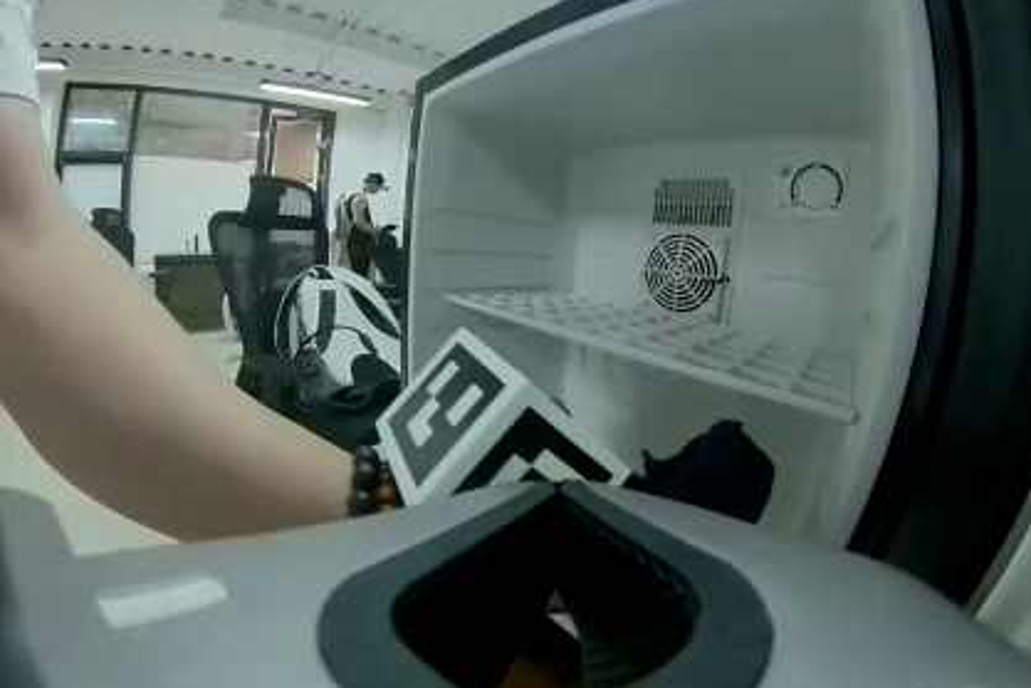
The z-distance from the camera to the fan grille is 371 millimetres.
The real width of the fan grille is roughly 80 millimetres.
